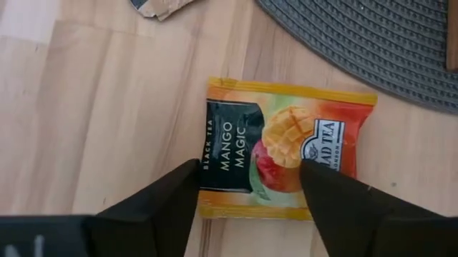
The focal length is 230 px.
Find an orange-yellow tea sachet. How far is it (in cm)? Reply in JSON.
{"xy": [279, 124], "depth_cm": 8.9}
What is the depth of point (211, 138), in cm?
8.9
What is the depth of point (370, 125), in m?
0.097
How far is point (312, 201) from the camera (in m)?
0.094
